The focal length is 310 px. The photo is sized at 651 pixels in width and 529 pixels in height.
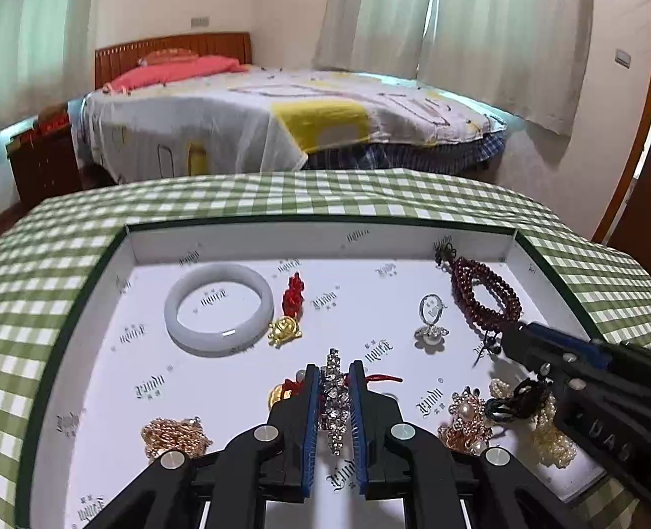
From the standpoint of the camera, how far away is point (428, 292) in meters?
0.212

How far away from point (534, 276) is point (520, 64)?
155.4 centimetres

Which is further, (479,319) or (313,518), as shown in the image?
(479,319)

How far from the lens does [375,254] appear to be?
9.34 inches

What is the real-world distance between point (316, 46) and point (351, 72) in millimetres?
404

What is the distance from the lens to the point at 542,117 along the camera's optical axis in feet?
3.666

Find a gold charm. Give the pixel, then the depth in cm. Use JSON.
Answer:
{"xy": [286, 329], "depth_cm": 16.9}

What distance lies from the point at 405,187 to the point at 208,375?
1.154 ft

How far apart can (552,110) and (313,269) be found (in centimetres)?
160.7

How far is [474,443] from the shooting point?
0.114 meters

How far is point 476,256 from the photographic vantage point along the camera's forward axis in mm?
250

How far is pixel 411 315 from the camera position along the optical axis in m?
0.194

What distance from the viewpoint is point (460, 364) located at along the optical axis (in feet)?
0.540

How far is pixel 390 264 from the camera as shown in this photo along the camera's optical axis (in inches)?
9.22

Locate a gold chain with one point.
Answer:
[173, 434]

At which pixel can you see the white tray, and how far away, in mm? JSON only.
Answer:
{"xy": [130, 312], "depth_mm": 173}

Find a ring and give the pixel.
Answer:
[432,319]

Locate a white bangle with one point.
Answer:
(220, 309)

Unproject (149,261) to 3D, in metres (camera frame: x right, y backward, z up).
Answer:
(-0.137, -0.211, 0.006)

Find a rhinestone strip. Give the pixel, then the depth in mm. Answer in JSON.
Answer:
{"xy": [337, 402], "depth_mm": 116}

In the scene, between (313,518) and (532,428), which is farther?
(532,428)

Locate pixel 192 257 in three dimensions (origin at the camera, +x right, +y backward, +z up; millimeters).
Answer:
(-100, -216, 7)

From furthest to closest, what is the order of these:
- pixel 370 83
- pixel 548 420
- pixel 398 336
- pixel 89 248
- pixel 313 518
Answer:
1. pixel 370 83
2. pixel 89 248
3. pixel 398 336
4. pixel 548 420
5. pixel 313 518
